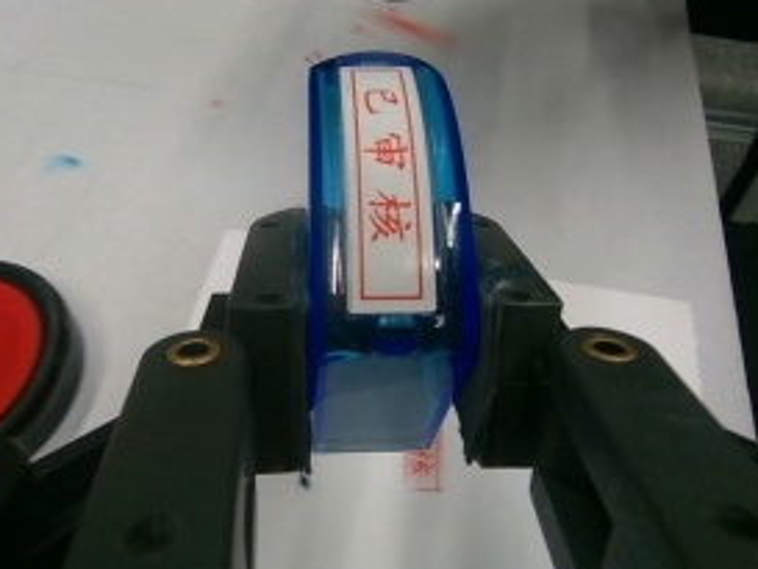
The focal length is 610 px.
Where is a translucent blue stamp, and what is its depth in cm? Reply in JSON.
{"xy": [392, 276], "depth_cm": 9.0}
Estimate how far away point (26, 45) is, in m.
0.26
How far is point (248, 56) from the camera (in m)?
0.25
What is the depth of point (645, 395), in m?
0.07
